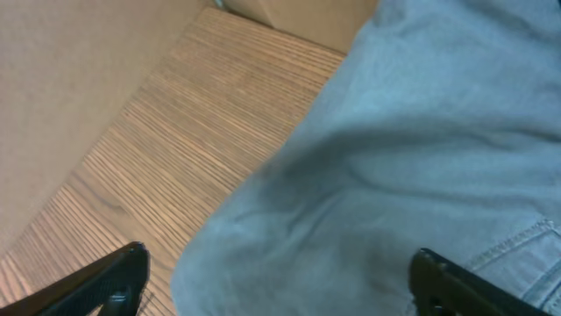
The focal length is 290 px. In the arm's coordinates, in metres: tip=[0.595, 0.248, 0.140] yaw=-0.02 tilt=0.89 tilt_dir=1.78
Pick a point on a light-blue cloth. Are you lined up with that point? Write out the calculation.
Light-blue cloth: at (415, 165)
Where the gripper would land, going straight down: (319, 268)
Error right in the picture ≈ 0.064 m
Error up in the picture ≈ 0.059 m
Picture right, in the arm's axes = (cos(yaw), sin(yaw)) = (cos(-0.02), sin(-0.02)) = (1.000, -0.020)
Picture up, in the arm's axes = (-sin(yaw), cos(yaw)) = (0.020, 1.000)
Move = error right × picture right + error up × picture up = 0.064 × (1.000, -0.020) + 0.059 × (0.020, 1.000) = (0.065, 0.058) m
New position = tip + move = (0.595, 0.248) + (0.065, 0.058) = (0.660, 0.306) m
Distance to move = √(0.065² + 0.058²) = 0.087 m
Lined up (within 0.02 m)? 0.087 ≥ 0.02, so no
